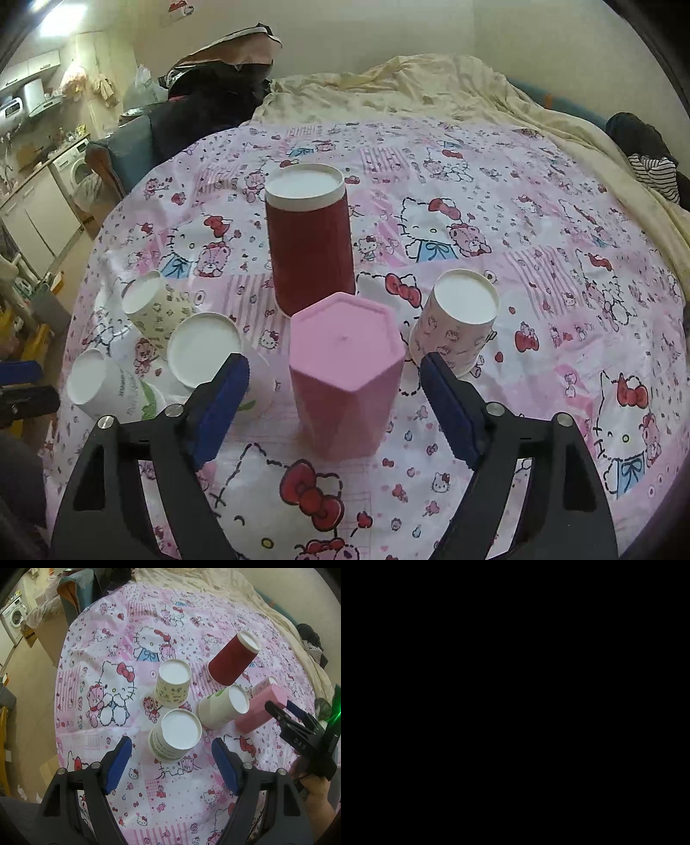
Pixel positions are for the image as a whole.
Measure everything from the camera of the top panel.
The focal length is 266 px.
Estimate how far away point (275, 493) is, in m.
0.140
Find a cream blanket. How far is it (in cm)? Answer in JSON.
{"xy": [432, 87], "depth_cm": 91.2}
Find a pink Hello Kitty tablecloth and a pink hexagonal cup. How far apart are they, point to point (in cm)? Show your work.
Pink Hello Kitty tablecloth: pixel (539, 267), depth ≈ 24.3 cm
Pink hexagonal cup: pixel (345, 380), depth ≈ 9.3 cm
Gap in the image plane ≈ 24.4 cm
Depth gap = 24.3 − 9.3 = 15.0 cm
Distance = √(gap in the image plane² + depth gap²) = √(24.4² + 15.0²) = 28.6 cm
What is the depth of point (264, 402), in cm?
18.8
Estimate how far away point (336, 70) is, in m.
1.106
